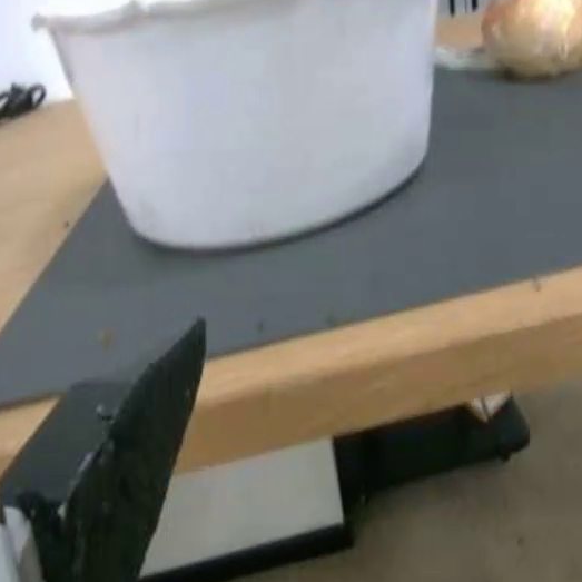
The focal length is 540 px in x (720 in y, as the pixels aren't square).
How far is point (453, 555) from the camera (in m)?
1.103
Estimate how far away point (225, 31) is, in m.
0.215
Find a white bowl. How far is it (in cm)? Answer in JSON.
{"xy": [256, 94], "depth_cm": 23.0}
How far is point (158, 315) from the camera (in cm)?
23.8
